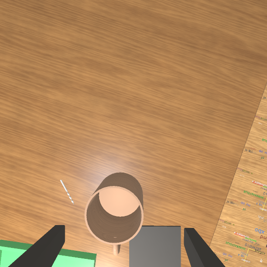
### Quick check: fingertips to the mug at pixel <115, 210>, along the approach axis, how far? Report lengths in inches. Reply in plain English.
Measured along the approach axis, the fingertips are short of the mug at pixel <115, 210> by 11.1 in.

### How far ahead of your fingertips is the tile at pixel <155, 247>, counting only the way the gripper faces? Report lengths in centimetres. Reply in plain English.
Only counting the approach direction, the tile at pixel <155, 247> is forward of the fingertip plane by 27.9 cm.

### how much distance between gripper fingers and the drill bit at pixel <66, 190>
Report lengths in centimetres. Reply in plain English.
Measured at the fingertips, my distance to the drill bit at pixel <66, 190> is 32.0 cm.

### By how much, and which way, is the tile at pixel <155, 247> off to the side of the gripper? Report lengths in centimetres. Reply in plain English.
Measured sideways from the fingers, the position of the tile at pixel <155, 247> is 4.6 cm right.

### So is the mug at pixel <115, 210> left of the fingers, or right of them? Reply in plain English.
Relative to the gripper, the mug at pixel <115, 210> is on the left.

